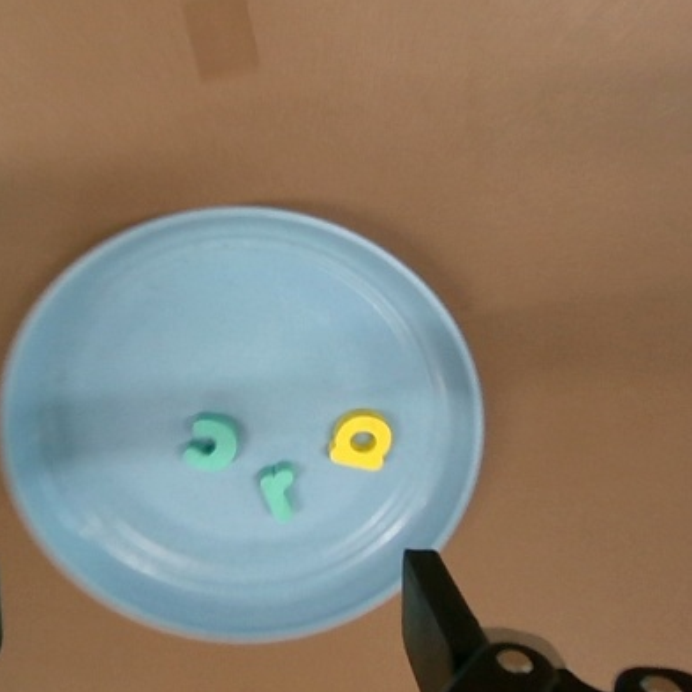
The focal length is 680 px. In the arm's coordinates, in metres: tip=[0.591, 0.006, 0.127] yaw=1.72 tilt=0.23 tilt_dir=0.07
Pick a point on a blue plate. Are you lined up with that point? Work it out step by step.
Blue plate: pixel (268, 319)
Spot straight below the gripper: (229, 359)
Error right in the picture: about 0.017 m
Error up in the picture: about 0.018 m
Picture right, in the arm's axes = (cos(yaw), sin(yaw)) = (cos(1.72), sin(1.72)) = (-0.149, 0.989)
Picture up, in the arm's axes = (-sin(yaw), cos(yaw)) = (-0.989, -0.149)
Move = error right * picture right + error up * picture up = 0.017 * (-0.149, 0.989) + 0.018 * (-0.989, -0.149) = (-0.020, 0.014) m
Target = tip + move = (0.591, 0.006) + (-0.020, 0.014) = (0.571, 0.020) m
Distance to move = sqrt((-0.020)^2 + 0.014^2) = 0.024 m
Lined up (within 0.02 m)? 0.024 >= 0.02, so no
